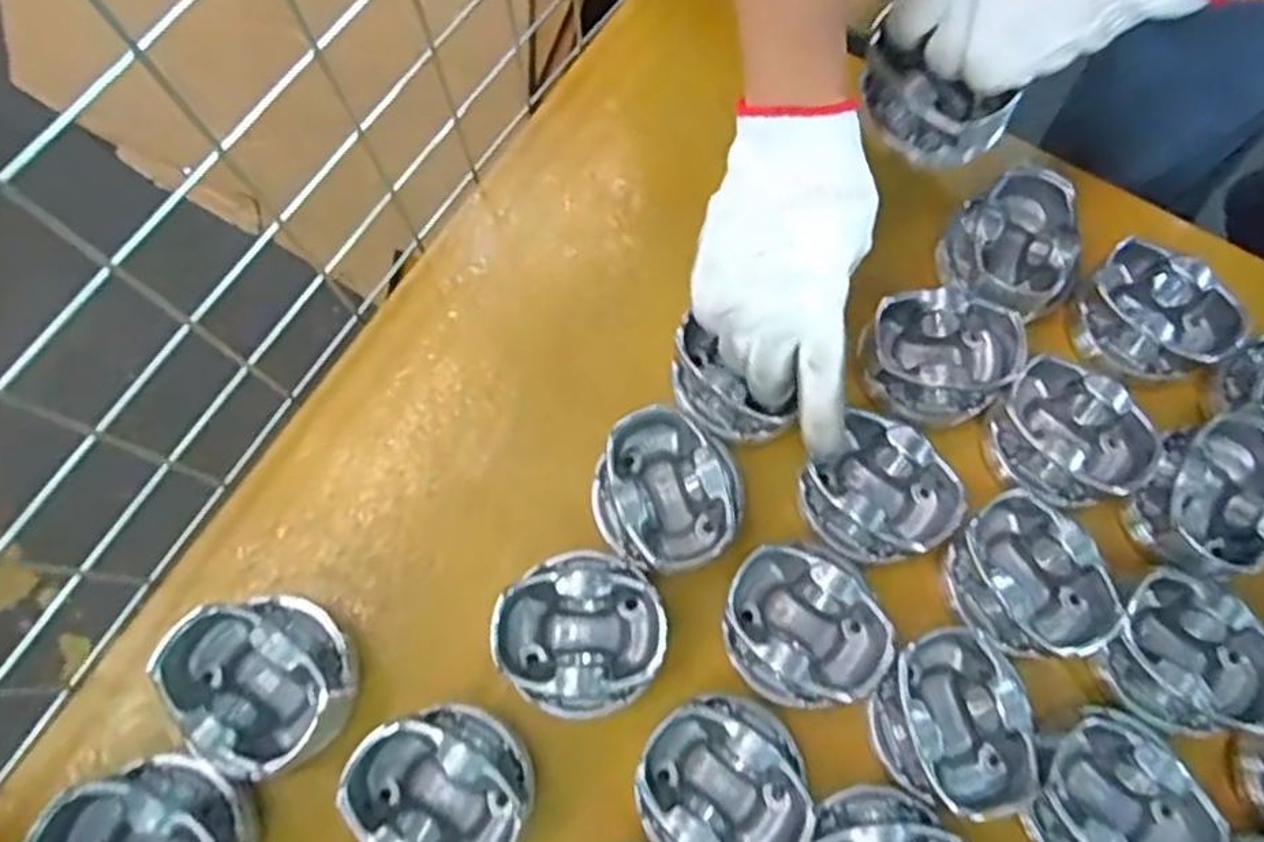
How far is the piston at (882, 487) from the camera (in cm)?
45.2
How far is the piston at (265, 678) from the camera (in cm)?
41.8
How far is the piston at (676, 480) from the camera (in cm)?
45.1
